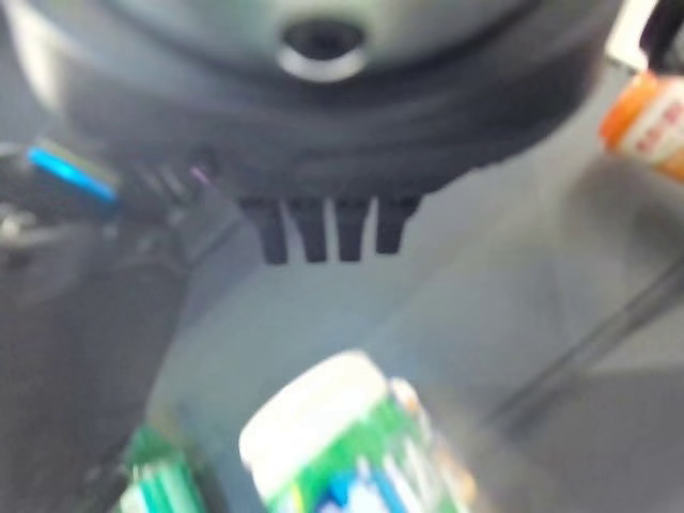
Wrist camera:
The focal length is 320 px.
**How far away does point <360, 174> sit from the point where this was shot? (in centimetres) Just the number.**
6.4

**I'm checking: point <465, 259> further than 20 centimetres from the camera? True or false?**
true

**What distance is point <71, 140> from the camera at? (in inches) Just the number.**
2.4

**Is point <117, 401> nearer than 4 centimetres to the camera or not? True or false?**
false

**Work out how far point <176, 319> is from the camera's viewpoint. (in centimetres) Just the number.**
7.6

